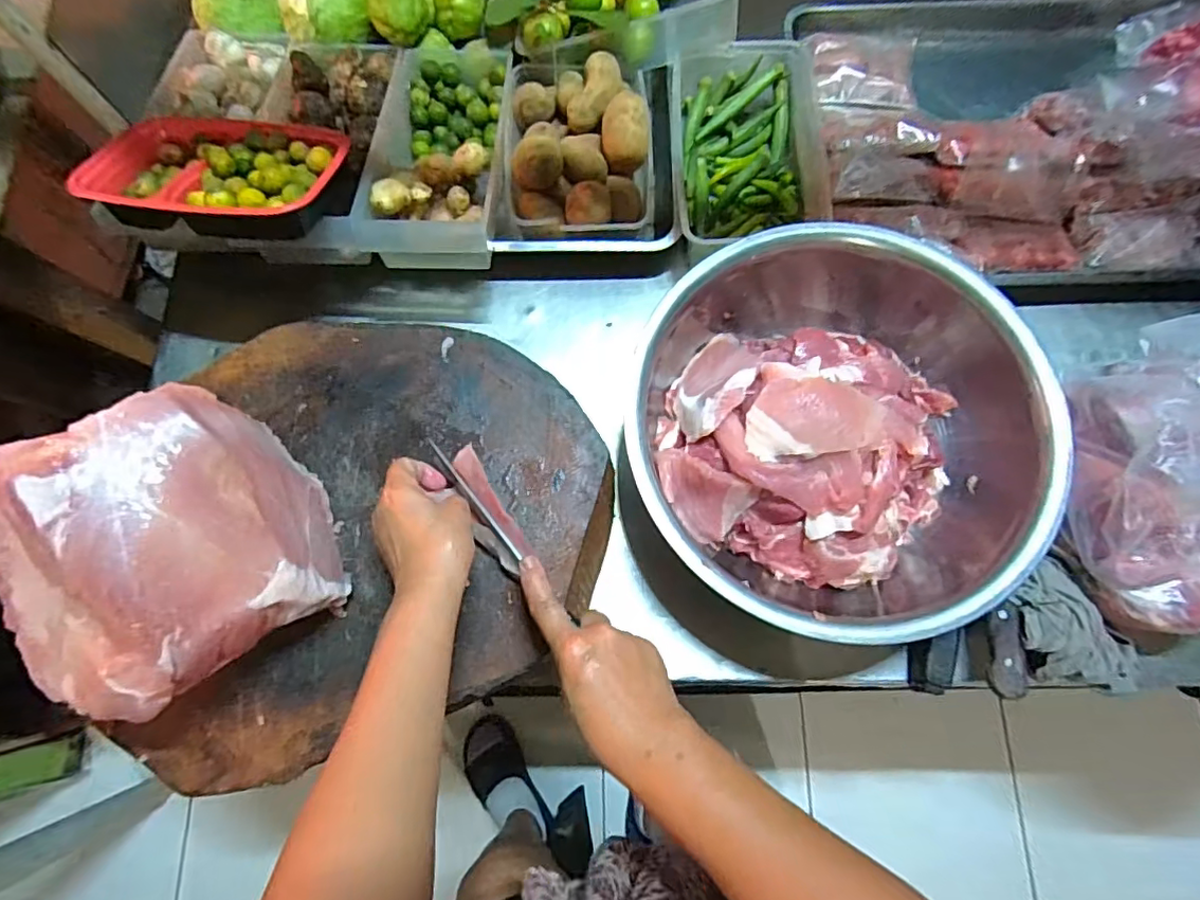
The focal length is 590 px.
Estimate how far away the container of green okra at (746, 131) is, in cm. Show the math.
Edges: (751, 41), (750, 234)
True size ≈ 22.2 cm
Apparent size = √((751 − 750)² + (234 − 41)²) = 193 px
Depth = focal length × true size / apparent size = 590 × 22.2 / 193 = 67.9 cm
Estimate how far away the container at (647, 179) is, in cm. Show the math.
Edges: (493, 169), (673, 169)
True size ≈ 20.3 cm
Apparent size = 673 − 493 = 180 px
Depth = focal length × true size / apparent size = 590 × 20.3 / 180 = 66.5 cm
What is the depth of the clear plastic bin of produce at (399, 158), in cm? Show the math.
Edges: (442, 54), (422, 269)
True size ≈ 23.7 cm
Apparent size = √((442 − 422)² + (269 − 54)²) = 216 px
Depth = focal length × true size / apparent size = 590 × 23.7 / 216 = 64.7 cm
